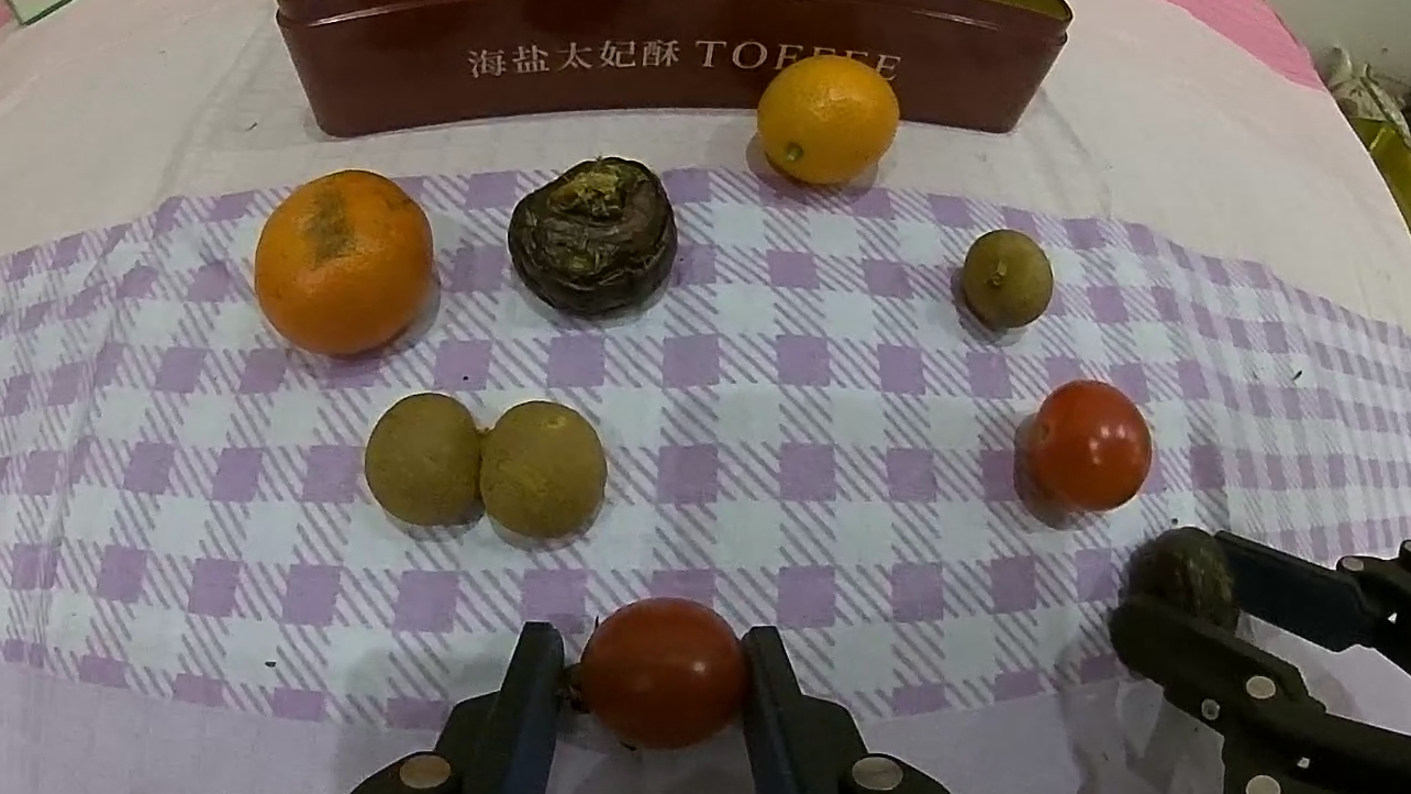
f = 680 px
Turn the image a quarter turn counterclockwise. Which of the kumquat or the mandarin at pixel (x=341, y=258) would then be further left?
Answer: the kumquat
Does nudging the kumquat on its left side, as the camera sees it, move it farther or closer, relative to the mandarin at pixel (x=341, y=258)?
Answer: farther
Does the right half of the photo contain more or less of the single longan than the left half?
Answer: more
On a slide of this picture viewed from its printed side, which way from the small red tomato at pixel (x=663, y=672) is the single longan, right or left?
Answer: right
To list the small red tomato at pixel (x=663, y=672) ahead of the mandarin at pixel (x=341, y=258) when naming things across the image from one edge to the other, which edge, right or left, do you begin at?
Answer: right
